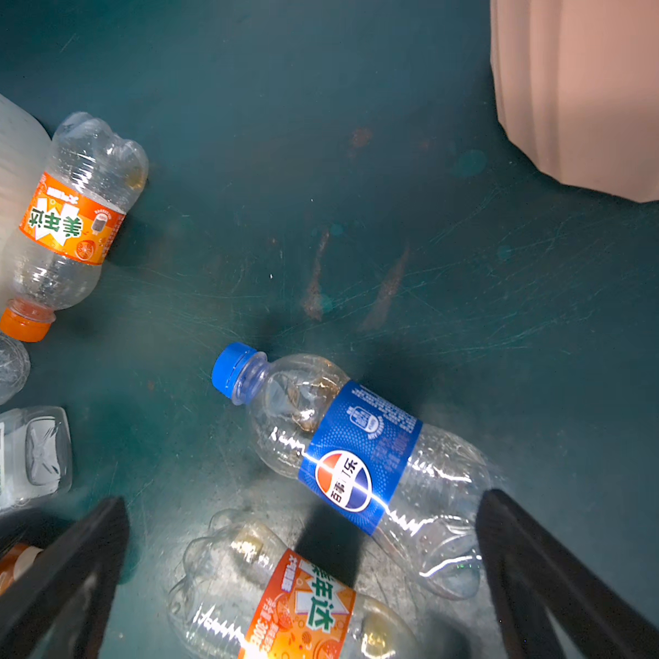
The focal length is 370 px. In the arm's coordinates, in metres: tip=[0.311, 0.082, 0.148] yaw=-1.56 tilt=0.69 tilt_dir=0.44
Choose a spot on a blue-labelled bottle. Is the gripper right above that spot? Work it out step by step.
Blue-labelled bottle: pixel (359, 457)
Spot straight below the gripper: (342, 444)
Error right in the image ≈ 0.008 m
Error up in the image ≈ -0.004 m
Image right, in the arm's axes = (cos(yaw), sin(yaw)) = (cos(-1.56), sin(-1.56)) = (0.011, -1.000)
Image up, in the arm's axes = (-sin(yaw), cos(yaw)) = (1.000, 0.011)
Move = error right * image right + error up * image up = 0.008 * (0.011, -1.000) + (-0.004) * (1.000, 0.011) = (-0.004, -0.008) m
New position = tip + move = (0.311, 0.082) + (-0.004, -0.008) = (0.307, 0.074) m
Distance to move = sqrt((-0.004)^2 + (-0.008)^2) = 0.009 m
Lined up (within 0.02 m)? 0.009 < 0.02, so yes
